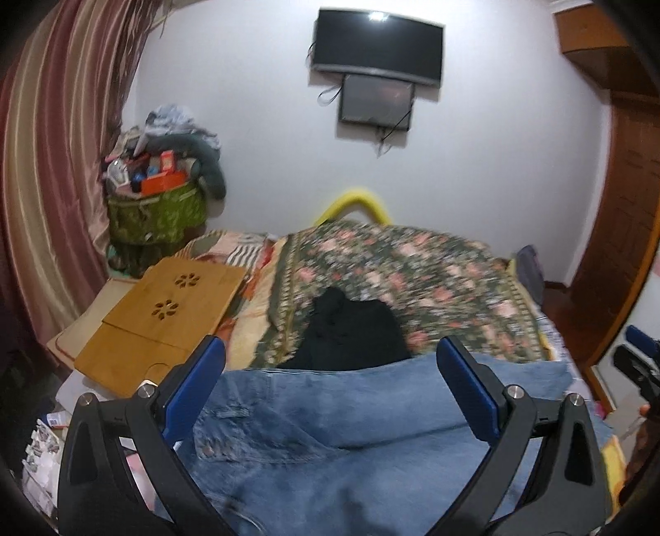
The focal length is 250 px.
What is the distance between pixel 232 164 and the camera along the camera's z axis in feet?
4.690

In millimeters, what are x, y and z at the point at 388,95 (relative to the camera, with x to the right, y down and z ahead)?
(310, -926, 1123)

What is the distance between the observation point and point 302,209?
156.0cm

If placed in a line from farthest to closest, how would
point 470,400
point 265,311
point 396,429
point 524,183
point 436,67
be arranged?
point 524,183 → point 436,67 → point 265,311 → point 396,429 → point 470,400

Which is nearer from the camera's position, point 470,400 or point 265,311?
point 470,400

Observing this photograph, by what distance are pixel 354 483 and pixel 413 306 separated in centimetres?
44.7

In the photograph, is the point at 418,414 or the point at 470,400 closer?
the point at 470,400

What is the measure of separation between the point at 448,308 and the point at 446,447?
14.58 inches

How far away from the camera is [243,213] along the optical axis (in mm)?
1588

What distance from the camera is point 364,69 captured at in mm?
1060

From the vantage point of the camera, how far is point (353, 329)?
1.810 ft

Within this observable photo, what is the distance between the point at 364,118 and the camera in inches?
47.32

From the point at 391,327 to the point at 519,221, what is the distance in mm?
1624

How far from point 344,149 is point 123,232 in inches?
57.40

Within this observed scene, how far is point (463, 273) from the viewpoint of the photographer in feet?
2.259

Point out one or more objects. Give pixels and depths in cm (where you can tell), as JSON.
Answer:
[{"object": "wooden door", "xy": [619, 231]}, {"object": "full green basket", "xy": [157, 215], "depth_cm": 112.4}, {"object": "floral bedspread", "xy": [433, 285], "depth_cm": 66.3}, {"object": "wooden lap tray", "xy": [161, 322], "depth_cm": 50.7}, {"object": "black garment", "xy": [351, 330], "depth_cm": 54.7}]

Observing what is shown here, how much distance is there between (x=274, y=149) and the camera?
1.382 m

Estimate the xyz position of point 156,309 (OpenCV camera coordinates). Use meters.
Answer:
(-0.456, 0.113, 0.539)
